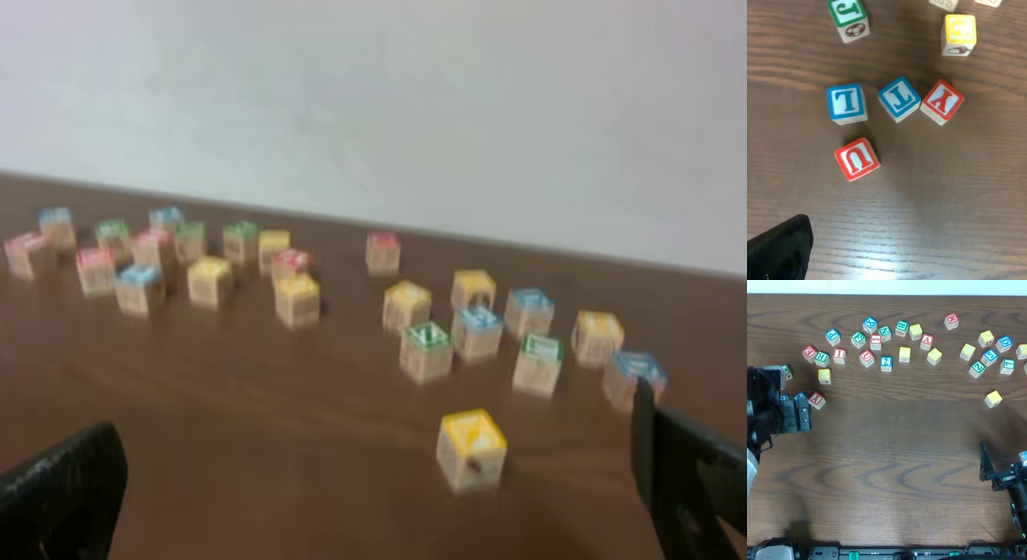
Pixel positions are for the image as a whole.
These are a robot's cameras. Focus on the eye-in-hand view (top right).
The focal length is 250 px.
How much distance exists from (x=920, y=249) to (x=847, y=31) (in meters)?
0.227

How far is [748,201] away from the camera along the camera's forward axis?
26.5cm

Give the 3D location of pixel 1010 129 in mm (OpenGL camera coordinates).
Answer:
(135, 12, -258)

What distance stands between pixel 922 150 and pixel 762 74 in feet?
0.588

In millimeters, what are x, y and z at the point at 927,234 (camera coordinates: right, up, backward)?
(41, -96, -253)

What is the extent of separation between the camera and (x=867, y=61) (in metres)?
0.273

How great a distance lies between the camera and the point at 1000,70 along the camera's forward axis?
0.265 m

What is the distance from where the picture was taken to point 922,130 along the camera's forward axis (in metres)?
0.263

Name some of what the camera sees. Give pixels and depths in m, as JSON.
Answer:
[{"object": "yellow block", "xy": [959, 34], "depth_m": 0.240}, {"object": "blue block", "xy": [899, 98], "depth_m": 0.237}]

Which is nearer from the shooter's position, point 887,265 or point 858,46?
point 887,265

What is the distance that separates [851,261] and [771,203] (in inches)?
3.73

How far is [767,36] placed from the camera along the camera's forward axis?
28.1 cm

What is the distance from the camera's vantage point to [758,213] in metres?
0.263

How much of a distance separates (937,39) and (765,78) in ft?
0.601

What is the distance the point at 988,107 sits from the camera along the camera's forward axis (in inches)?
10.30

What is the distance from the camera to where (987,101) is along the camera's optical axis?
0.262 meters

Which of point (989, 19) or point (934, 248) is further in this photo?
point (989, 19)
